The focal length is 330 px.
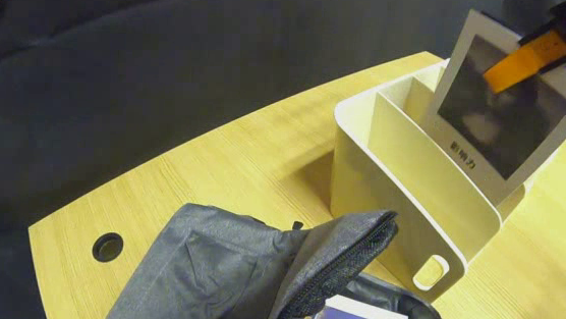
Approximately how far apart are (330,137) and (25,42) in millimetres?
520

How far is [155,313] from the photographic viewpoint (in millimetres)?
318

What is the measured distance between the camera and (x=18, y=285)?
1.352 feet

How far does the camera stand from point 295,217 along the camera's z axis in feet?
1.565

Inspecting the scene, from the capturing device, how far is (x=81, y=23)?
0.973 feet

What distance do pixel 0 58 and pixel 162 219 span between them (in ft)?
1.160

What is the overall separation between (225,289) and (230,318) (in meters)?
0.041

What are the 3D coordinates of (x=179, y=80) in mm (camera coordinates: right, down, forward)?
(-153, -142, 467)

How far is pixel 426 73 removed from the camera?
1.503ft

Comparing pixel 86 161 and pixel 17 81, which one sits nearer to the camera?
pixel 17 81

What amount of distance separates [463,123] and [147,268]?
0.461 metres

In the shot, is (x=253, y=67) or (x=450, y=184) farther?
(x=253, y=67)

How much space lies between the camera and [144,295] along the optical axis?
0.337 metres

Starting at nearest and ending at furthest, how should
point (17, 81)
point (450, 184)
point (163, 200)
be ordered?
point (17, 81), point (450, 184), point (163, 200)

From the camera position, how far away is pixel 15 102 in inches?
11.64

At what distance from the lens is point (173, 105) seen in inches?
19.60

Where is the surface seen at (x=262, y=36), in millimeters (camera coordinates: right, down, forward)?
(-30, -235, 509)

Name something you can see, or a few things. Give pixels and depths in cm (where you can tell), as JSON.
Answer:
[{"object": "white bookshelf", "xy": [409, 184]}, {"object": "grey schoolbag", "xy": [195, 286], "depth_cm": 35.2}, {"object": "wooden table", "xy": [216, 164], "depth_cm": 55.1}]
